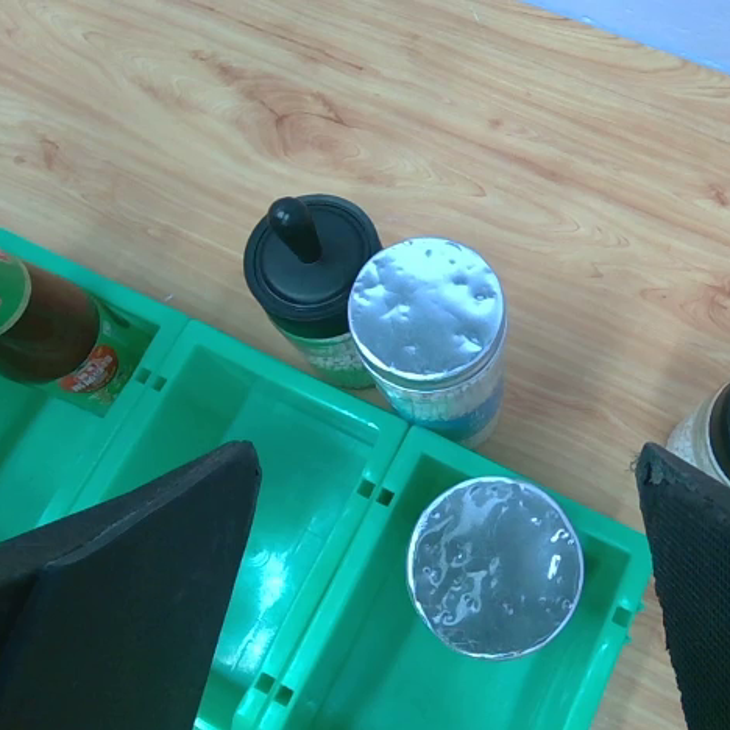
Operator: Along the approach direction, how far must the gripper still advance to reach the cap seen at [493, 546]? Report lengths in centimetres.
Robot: 1.5 cm
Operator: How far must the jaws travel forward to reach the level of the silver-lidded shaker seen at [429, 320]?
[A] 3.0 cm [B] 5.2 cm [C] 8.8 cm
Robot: C
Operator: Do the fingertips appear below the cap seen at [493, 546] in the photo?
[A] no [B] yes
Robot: A
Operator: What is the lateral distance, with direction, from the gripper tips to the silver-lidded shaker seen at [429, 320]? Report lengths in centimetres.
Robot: left 0.8 cm
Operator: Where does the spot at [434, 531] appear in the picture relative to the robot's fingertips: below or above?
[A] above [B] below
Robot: B
